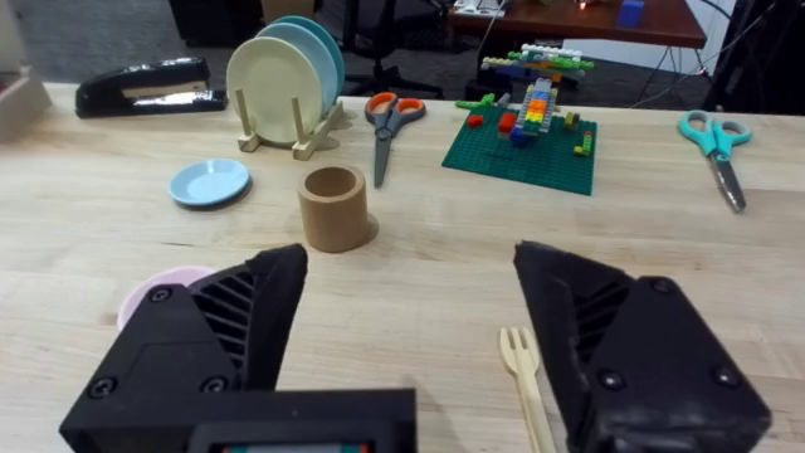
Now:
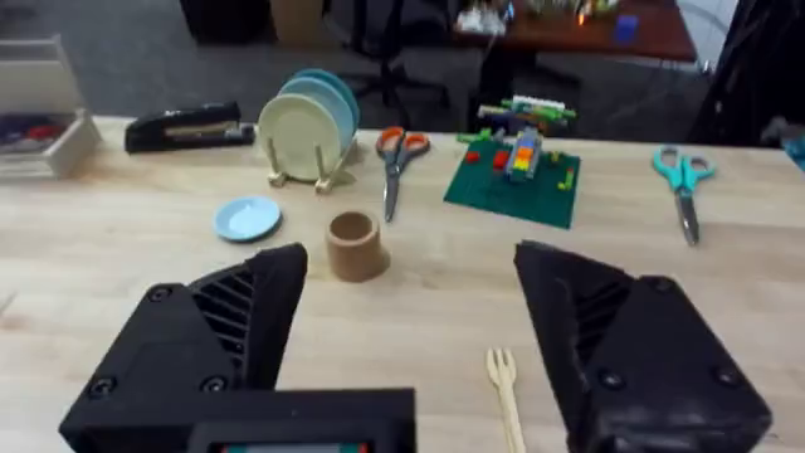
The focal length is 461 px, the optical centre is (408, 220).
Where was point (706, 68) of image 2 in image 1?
[705, 68]
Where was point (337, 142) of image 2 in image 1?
[318, 97]
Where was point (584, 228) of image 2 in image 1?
[607, 194]
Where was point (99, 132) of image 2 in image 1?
[50, 96]
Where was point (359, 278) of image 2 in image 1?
[340, 248]
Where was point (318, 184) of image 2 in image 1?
[296, 146]
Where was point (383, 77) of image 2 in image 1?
[375, 76]
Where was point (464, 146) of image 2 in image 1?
[465, 112]
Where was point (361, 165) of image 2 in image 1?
[347, 130]
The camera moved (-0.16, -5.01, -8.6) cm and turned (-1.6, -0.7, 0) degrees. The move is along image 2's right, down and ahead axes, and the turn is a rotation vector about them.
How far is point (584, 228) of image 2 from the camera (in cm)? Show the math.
In image 1: (607, 194)
Lens distortion: small
Without the rotation = (607, 194) rotated by (1.6, 0.7, 0) degrees = (614, 181)
Parallax in y = 181 − 228 = -47 px
Pixels from centre = 181 − 220 = -39 px
Depth = (focal length × move down − pixels from centre × move ahead) ÷ parallax = (461 × (-5.01) − (-39) × (-8.6)) ÷ (-47) = (-2309.61 − 335.4) ÷ (-47) = -2645.01 ÷ (-47) = 56.3 cm
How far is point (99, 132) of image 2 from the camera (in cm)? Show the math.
In image 1: (50, 96)
Lens distortion: small
Without the rotation = (50, 96) rotated by (1.6, 0.7, 0) degrees = (56, 83)
Parallax in y = 83 − 132 = -49 px
Pixels from centre = 83 − 220 = -137 px
Depth = (focal length × move down − pixels from centre × move ahead) ÷ parallax = (461 × (-5.01) − (-137) × (-8.6)) ÷ (-49) = (-2309.61 − 1178.2) ÷ (-49) = -3487.81 ÷ (-49) = 71.2 cm
